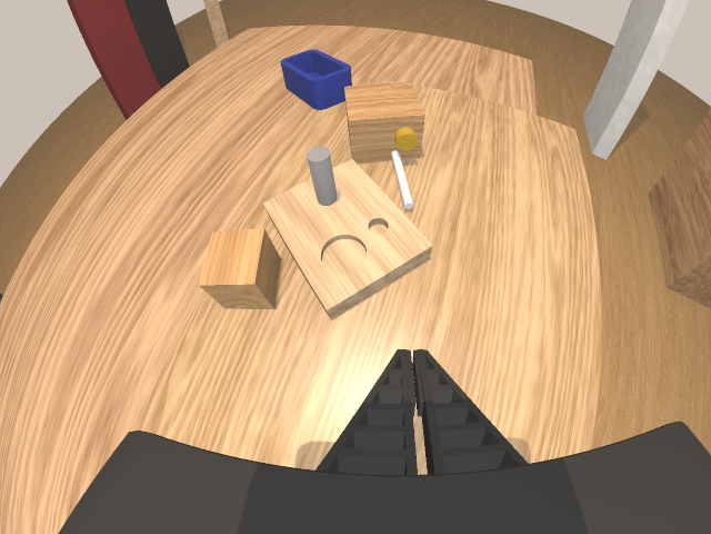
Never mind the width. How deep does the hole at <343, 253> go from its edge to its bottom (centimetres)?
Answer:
~0.6 cm
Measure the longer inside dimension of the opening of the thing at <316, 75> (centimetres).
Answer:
~8.6 cm
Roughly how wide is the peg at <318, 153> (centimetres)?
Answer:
~1.6 cm
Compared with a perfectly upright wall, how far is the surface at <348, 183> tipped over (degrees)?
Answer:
~90 deg
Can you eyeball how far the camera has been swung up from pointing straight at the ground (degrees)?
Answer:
~29 deg
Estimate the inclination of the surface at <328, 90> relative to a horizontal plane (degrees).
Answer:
~90 deg
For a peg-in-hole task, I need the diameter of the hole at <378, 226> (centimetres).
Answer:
~1.5 cm
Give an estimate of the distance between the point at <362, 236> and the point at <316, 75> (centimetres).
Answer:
~29.0 cm
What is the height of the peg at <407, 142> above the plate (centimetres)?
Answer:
~1.0 cm
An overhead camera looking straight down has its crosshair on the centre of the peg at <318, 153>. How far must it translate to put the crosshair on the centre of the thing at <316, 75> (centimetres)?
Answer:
~21.4 cm
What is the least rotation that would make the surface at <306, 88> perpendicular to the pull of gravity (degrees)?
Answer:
~90 deg
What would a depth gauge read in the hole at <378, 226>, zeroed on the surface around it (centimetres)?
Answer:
~0.8 cm
